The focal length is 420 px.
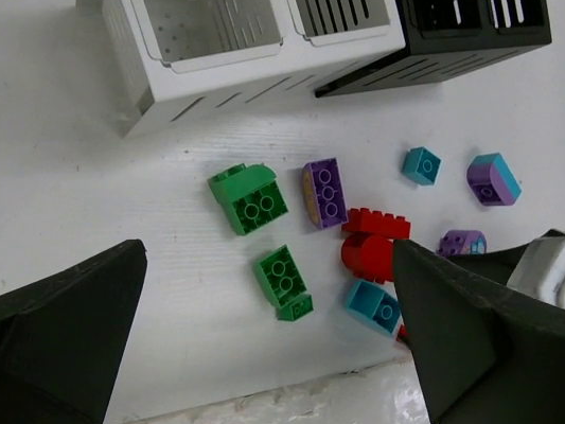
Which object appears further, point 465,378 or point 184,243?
point 184,243

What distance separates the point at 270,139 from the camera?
0.388 m

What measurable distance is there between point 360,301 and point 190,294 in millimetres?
162

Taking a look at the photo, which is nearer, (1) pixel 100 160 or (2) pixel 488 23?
(1) pixel 100 160

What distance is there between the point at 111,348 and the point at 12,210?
0.724ft

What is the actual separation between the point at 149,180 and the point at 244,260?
4.21 inches

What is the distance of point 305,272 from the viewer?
403mm

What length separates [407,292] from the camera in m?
0.132

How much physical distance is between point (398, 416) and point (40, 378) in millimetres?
445

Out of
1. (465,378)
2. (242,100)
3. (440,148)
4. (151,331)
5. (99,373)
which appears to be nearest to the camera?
(465,378)

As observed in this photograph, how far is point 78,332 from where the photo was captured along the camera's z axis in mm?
104

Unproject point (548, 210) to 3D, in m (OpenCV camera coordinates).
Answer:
(0.386, -0.002, 0.597)

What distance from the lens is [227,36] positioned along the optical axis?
0.306m

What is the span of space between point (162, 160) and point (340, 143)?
0.182 m

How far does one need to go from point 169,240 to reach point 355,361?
0.232 meters

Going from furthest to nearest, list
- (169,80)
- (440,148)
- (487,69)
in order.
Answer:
(487,69)
(440,148)
(169,80)

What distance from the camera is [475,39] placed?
0.332 metres

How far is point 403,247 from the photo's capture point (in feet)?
0.453

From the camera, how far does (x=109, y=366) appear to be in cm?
12.2

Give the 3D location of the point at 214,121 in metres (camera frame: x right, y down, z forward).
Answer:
(-0.059, -0.079, 0.361)

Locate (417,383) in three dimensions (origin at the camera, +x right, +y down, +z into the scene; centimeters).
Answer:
(15.1, 19.2, 46.6)

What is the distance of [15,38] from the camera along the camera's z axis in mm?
291

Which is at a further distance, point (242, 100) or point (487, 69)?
point (487, 69)
